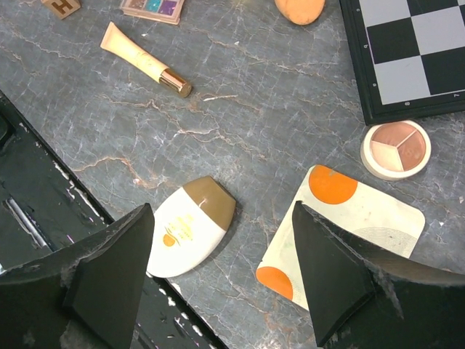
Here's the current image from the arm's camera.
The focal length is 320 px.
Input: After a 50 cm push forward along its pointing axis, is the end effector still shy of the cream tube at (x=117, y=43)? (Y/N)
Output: N
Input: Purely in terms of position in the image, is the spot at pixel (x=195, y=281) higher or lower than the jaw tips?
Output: lower
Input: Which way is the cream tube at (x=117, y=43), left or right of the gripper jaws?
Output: left
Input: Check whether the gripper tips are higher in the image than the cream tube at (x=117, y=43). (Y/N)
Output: N
